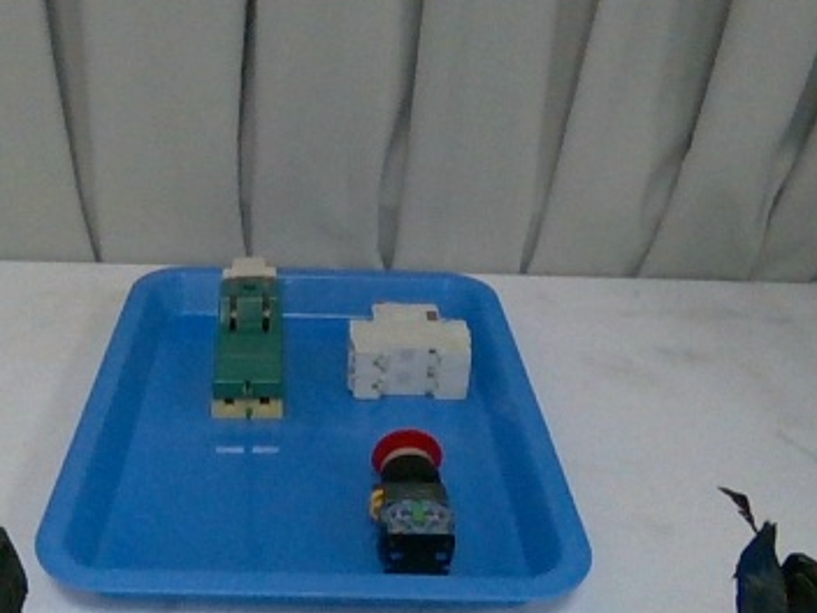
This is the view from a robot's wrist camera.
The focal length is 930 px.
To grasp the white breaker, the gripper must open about 7.6 centimeters.
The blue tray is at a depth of 51.2 centimeters.
